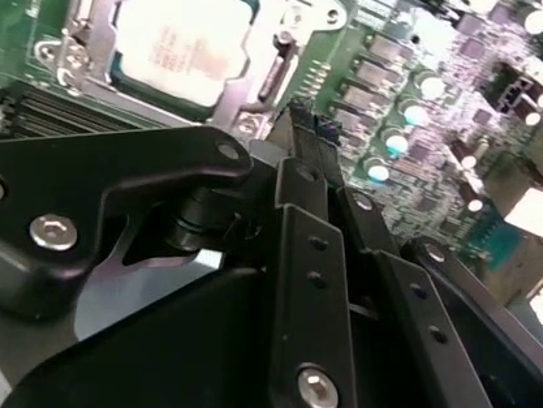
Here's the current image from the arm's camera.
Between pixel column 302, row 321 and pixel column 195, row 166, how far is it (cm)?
4.1 cm.
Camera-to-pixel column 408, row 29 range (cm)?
18.7 cm.
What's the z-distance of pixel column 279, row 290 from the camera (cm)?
7.7 cm.
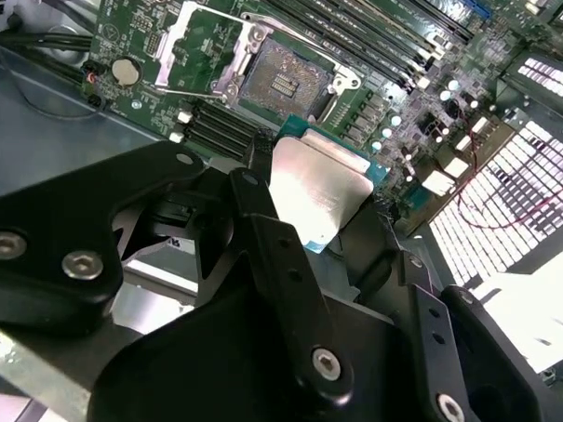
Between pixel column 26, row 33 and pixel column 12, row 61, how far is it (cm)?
2.8 cm.
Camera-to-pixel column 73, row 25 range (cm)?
28.6 cm.
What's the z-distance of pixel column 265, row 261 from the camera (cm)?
7.7 cm.
